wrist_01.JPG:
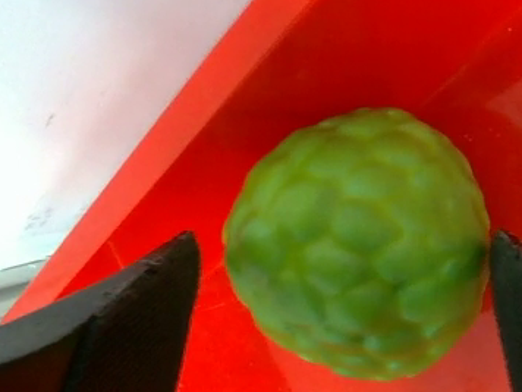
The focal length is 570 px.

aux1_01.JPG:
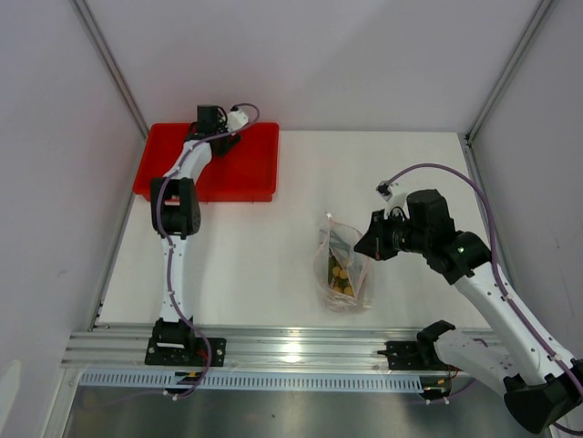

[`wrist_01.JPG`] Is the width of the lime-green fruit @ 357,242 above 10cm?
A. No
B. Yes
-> A. No
